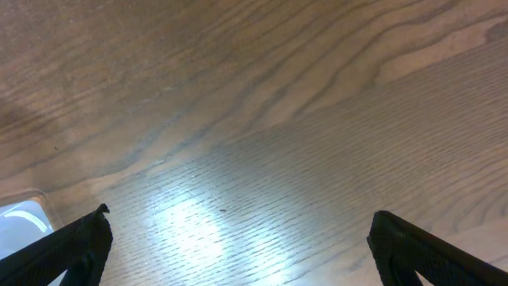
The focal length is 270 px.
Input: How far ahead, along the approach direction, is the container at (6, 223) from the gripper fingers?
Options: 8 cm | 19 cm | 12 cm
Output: 12 cm
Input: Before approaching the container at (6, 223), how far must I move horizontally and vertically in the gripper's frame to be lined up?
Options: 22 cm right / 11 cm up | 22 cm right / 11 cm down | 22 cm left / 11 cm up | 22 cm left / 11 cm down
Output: 22 cm left / 11 cm down
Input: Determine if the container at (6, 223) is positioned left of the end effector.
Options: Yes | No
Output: Yes
